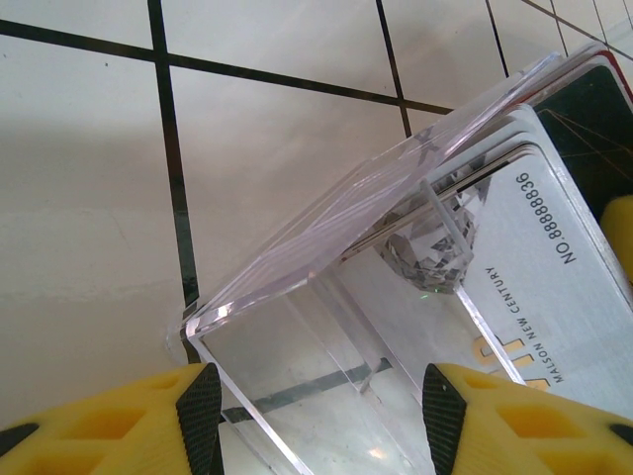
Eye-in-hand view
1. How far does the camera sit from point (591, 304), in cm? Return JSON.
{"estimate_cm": 9}
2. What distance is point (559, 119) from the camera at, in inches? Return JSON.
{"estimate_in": 4}
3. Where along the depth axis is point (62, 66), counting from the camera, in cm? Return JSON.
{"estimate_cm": 10}
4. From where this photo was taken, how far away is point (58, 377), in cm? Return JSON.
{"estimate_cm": 8}
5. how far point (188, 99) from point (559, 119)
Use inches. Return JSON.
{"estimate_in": 4}
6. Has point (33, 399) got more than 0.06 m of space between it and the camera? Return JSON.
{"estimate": true}
